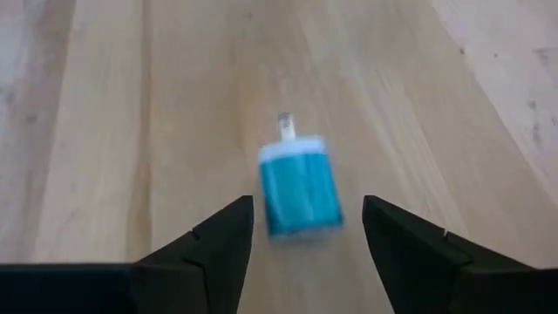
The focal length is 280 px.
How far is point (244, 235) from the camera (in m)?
0.089
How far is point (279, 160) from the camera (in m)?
0.106
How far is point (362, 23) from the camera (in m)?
0.182
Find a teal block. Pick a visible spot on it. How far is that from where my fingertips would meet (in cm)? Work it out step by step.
Where the fingertips would meet: at (307, 206), depth ~ 10.9 cm
Teal block: at (299, 187), depth ~ 10.2 cm
Ahead = object depth - fingertip depth = 10.2 - 10.9 = -0.7 cm
Right of the fingertips ~ -0.4 cm
Down from the fingertips ~ -0.8 cm
Total distance = sqrt(ahead**2 + right**2 + down**2) = sqrt((-0.7)**2 + (-0.4)**2 + (-0.8)**2) = 1.1 cm
